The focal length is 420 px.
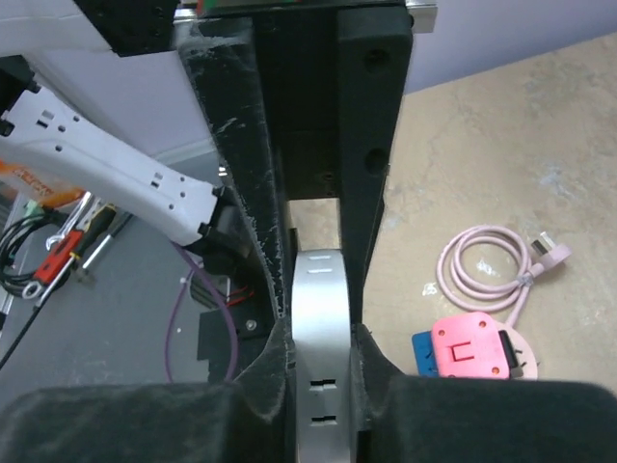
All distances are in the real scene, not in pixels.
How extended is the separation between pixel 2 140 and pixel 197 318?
318 mm

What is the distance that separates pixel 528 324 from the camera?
43.7 centimetres

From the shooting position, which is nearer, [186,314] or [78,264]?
[186,314]

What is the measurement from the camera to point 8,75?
0.355 metres

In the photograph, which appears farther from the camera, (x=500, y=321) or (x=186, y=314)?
(x=186, y=314)

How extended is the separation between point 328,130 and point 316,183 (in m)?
0.033

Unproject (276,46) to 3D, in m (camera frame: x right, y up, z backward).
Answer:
(-0.009, 0.055, -0.125)

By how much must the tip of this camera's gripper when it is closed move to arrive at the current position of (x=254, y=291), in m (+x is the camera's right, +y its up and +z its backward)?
(-0.078, -0.052, -0.414)

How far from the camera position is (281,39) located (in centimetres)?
12.3

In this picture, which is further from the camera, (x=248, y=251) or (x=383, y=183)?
(x=248, y=251)

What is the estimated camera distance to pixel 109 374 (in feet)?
1.954

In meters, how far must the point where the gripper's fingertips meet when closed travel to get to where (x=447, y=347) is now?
0.250

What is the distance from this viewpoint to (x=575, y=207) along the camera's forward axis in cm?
47.9

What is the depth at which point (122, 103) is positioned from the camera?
70.2 centimetres

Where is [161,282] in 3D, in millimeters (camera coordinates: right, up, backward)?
(-221, -77, -644)

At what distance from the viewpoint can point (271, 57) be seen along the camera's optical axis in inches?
5.05

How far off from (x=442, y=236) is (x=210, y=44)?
1.505 feet

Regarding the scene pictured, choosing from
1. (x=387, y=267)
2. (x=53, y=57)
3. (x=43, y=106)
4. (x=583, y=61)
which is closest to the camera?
(x=43, y=106)

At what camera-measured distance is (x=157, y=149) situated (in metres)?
0.789

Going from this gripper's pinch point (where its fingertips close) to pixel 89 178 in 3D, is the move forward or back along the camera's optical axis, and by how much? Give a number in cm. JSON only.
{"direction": "forward", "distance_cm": 25.4}

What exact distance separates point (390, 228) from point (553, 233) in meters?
0.196

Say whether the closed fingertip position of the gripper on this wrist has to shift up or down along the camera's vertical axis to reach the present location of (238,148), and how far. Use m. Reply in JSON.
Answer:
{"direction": "up", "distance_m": 0.054}

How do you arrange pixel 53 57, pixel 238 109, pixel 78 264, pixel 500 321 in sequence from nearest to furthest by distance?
pixel 238 109 < pixel 500 321 < pixel 53 57 < pixel 78 264

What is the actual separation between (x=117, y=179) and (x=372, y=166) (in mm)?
339

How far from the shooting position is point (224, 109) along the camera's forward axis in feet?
0.405

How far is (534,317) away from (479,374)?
5.88 inches

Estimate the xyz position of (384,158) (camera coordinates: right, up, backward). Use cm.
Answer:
(2.5, 2.4, -13.6)
